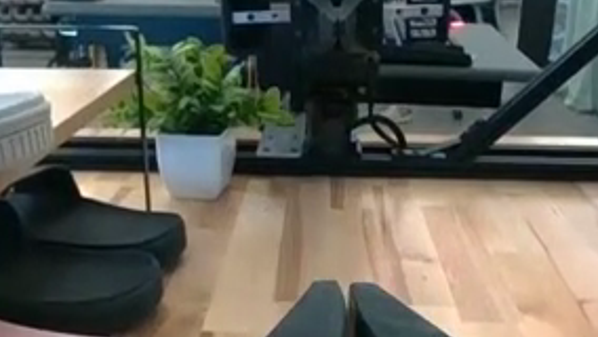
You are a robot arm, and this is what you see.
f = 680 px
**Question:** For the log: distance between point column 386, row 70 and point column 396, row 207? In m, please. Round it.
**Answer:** 0.39 m

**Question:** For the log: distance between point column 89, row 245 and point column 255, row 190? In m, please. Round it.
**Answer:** 0.24 m

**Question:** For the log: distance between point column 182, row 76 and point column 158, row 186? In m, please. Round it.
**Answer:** 0.13 m

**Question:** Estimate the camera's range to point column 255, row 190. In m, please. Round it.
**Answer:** 0.73 m

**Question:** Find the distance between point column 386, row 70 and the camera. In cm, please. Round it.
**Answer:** 104 cm

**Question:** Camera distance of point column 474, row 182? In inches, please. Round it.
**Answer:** 30 in

